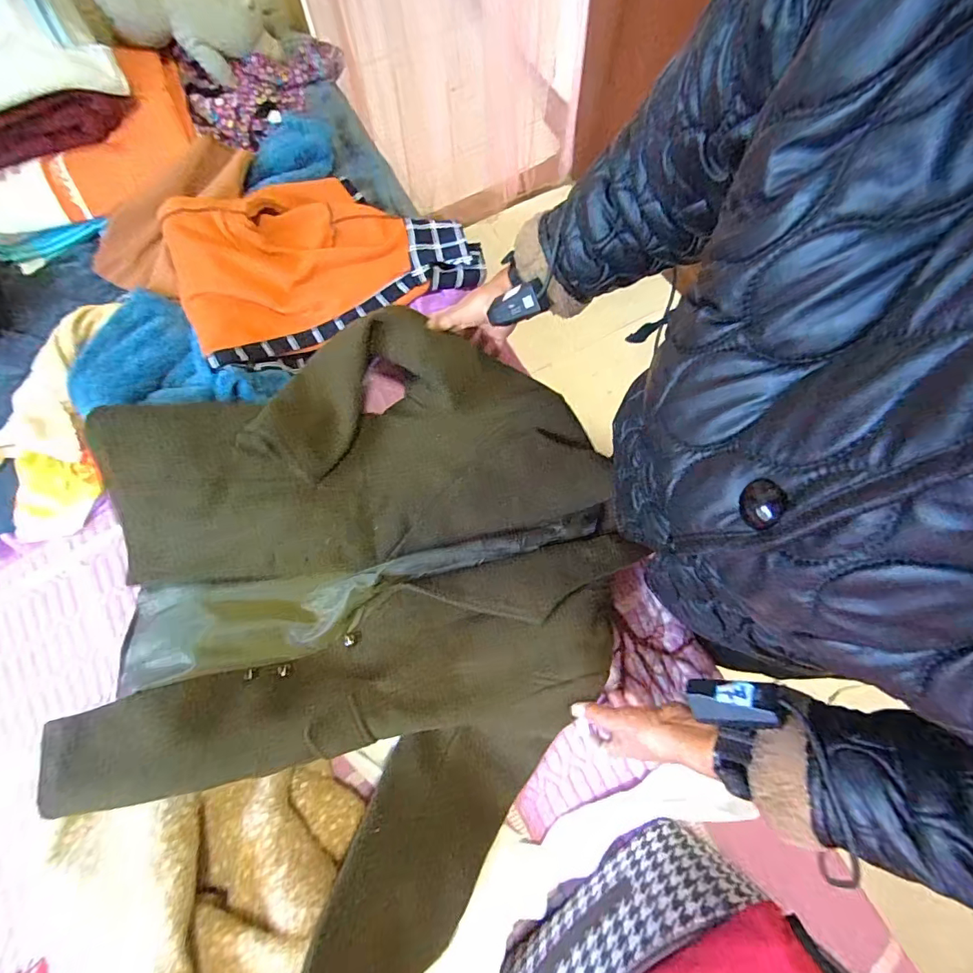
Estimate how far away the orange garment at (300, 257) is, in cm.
70.6
